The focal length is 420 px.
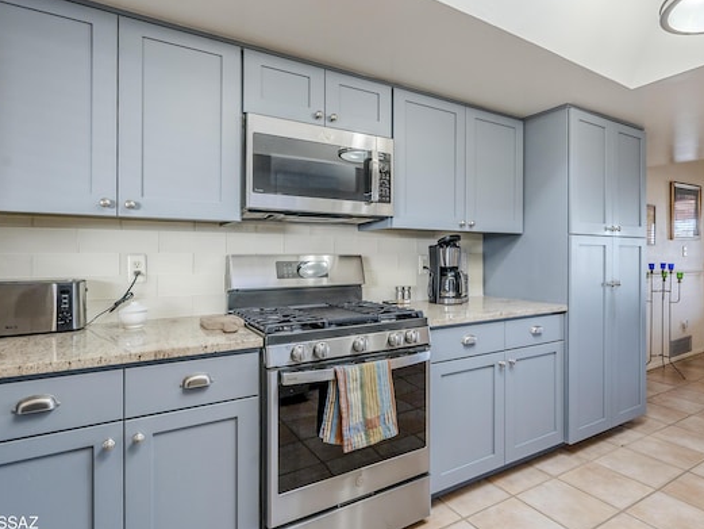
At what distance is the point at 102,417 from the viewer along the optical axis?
1.28 m

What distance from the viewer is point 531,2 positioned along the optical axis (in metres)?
1.71

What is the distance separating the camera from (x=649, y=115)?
2.73 meters

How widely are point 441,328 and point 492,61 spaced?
1.28 metres

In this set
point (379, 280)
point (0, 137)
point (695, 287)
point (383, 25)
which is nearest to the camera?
point (0, 137)

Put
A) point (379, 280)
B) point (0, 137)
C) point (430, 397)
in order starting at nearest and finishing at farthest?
point (0, 137)
point (430, 397)
point (379, 280)

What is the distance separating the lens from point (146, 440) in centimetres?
135

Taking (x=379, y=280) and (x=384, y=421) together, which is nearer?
(x=384, y=421)

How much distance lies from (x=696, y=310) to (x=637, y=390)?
300 cm

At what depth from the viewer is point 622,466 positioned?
243 centimetres

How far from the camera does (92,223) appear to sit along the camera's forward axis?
1.80 meters

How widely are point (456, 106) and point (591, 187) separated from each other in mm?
1005

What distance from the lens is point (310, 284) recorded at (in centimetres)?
224

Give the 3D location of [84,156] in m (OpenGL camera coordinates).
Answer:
(-0.97, 0.39, -1.53)

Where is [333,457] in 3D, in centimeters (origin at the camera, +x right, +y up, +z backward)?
(-7, -76, -166)

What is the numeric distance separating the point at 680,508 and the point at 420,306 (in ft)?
5.12

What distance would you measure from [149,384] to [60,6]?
1.35 meters

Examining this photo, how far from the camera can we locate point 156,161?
1654 millimetres

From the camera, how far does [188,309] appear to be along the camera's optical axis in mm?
2004

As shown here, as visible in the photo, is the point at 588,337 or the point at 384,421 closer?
the point at 384,421

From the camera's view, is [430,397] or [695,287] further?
[695,287]

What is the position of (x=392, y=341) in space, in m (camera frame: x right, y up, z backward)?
(0.17, -0.33, -1.79)

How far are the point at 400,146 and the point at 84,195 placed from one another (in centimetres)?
148
